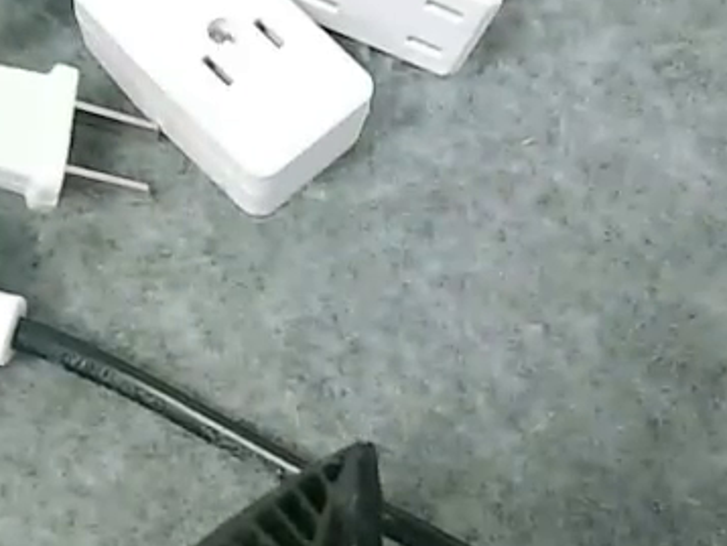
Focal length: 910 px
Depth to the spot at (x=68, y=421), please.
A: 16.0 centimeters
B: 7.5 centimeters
A
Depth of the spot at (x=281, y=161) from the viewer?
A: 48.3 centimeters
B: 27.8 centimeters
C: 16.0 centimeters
C
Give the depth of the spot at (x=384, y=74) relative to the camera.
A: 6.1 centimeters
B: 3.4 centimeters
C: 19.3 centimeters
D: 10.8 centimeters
C
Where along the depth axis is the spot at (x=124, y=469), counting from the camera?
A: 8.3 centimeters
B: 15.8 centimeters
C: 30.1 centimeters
B
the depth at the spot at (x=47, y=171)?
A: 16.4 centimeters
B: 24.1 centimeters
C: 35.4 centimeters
A
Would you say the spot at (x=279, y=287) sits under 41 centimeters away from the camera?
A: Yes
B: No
A
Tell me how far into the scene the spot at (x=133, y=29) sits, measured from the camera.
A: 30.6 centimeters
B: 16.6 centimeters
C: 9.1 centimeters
B
